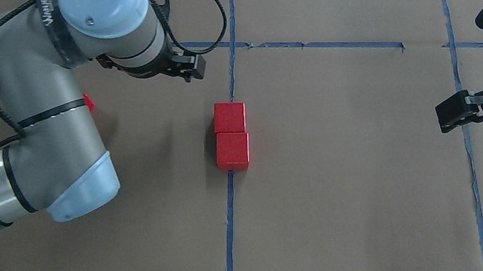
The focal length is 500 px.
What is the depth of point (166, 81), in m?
0.870
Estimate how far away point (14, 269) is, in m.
0.759
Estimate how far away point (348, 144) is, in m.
0.831
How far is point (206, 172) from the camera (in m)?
0.818
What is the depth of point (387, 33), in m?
0.907
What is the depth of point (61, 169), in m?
0.489
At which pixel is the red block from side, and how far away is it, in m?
(232, 148), 0.779 m
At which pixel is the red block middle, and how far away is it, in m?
(229, 116), 0.795 m
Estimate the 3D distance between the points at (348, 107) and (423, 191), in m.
0.183
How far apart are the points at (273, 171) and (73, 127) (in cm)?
39.8
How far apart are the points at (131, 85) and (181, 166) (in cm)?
17.2
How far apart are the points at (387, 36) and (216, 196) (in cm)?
42.1
